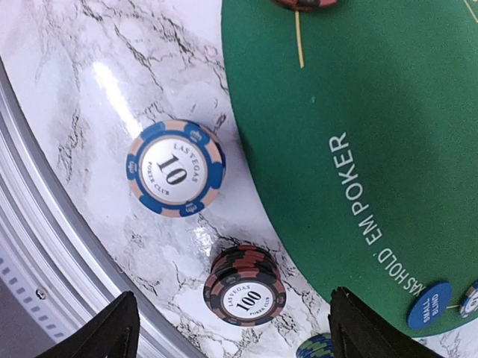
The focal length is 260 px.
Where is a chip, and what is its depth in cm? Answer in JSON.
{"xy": [175, 160], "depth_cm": 9.8}
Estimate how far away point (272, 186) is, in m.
0.129
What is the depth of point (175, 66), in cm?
11.8
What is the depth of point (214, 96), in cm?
12.1
